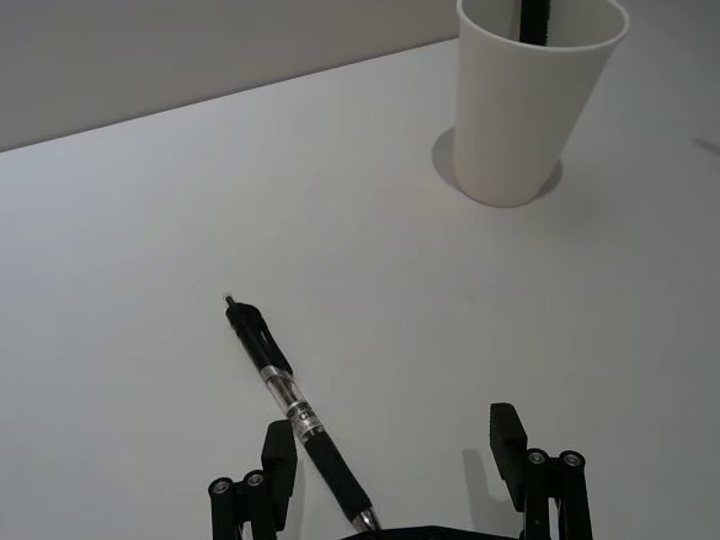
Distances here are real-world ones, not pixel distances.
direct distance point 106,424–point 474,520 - 171 mm
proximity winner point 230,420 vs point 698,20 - Point 230,420
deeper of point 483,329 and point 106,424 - Point 483,329
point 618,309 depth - 271 mm
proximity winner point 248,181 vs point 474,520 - Point 474,520
